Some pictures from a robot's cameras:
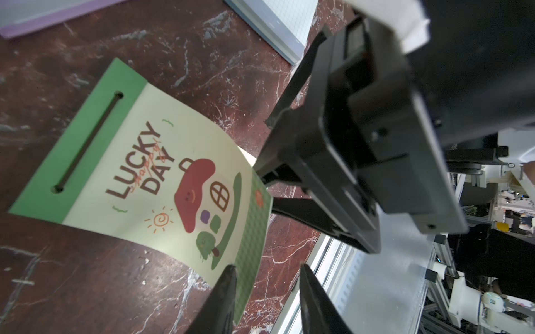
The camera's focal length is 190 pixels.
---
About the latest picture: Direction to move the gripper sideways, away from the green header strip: right.
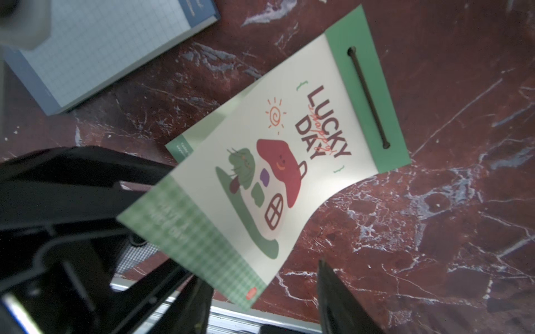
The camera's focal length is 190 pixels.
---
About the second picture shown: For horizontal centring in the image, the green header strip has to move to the left.
